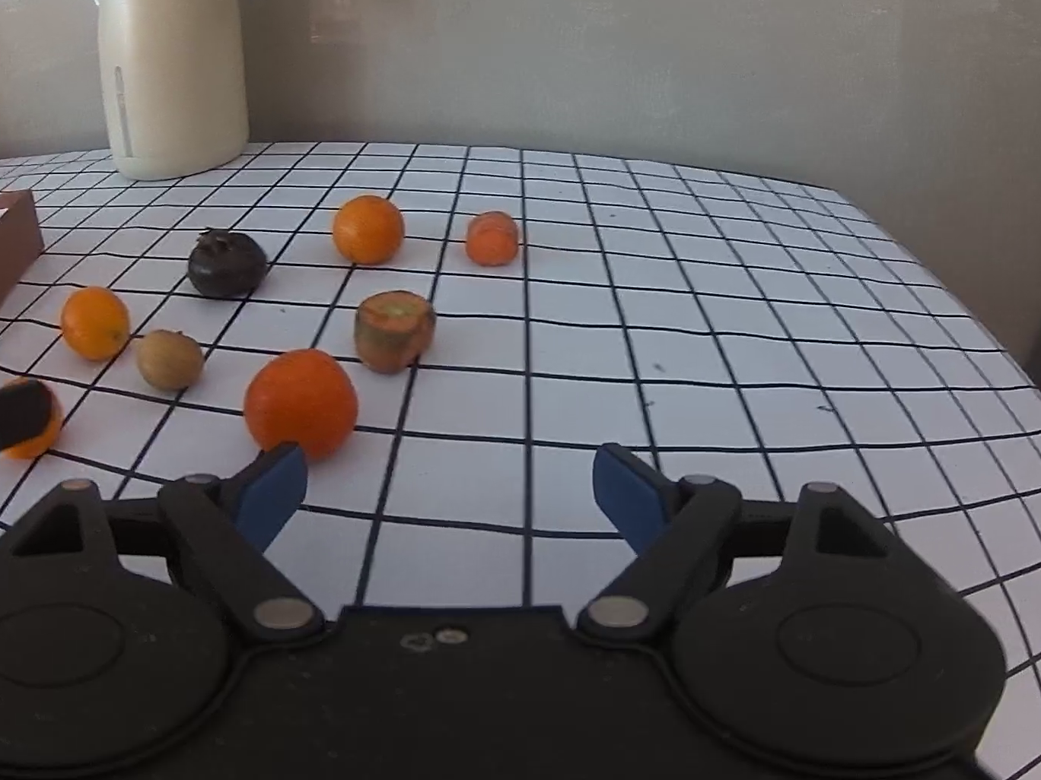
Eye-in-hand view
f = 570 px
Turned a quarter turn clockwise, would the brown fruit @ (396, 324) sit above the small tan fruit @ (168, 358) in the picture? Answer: no
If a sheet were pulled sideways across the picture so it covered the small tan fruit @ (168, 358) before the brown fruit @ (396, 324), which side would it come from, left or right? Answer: left
